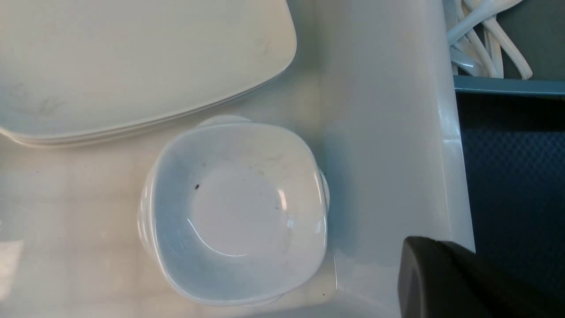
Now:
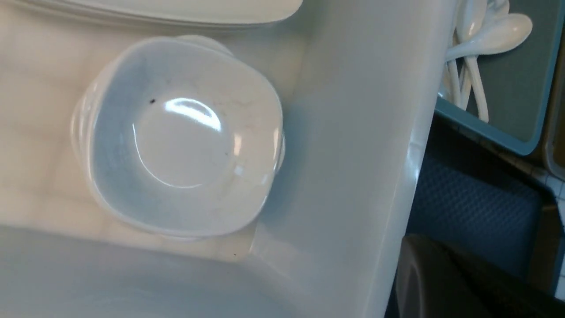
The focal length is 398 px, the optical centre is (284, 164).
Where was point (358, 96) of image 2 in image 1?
[380, 109]
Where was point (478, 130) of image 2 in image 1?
[521, 89]
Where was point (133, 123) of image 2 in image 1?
[186, 213]
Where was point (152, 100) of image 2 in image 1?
[197, 186]
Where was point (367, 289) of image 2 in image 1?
hidden
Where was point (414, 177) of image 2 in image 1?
[462, 170]
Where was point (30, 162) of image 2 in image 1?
[118, 274]
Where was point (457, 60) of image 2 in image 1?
[475, 28]
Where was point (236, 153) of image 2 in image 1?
[284, 206]
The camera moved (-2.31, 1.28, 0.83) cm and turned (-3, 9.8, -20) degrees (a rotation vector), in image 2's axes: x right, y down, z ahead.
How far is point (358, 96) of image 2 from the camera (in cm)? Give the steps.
Same point in image 1: (380, 109)
Lens distortion: small
Without the rotation = (380, 109) rotated by (3, -9.8, 20) degrees = (328, 114)
Disparity in x = 328 - 358 = -30 px
Pixels from centre = 328 - 284 = 44 px
Depth = (focal length * move right - pixels from centre * move ahead) / disparity = (398 * (-2.31) - 44 * 0.83) / (-30) = (-919.38 - 36.52) / (-30) = -955.9 / (-30) = 31.9 cm
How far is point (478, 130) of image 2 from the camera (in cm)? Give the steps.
Same point in image 1: (521, 89)
Lens distortion: small
Without the rotation = (521, 89) rotated by (3, -9.8, 20) degrees = (452, 143)
Disparity in x = 452 - 478 = -26 px
Pixels from centre = 452 - 284 = 168 px
Depth = (focal length * move right - pixels from centre * move ahead) / disparity = (398 * (-2.31) - 168 * 0.83) / (-26) = (-919.38 - 139.44) / (-26) = -1058.82 / (-26) = 40.7 cm
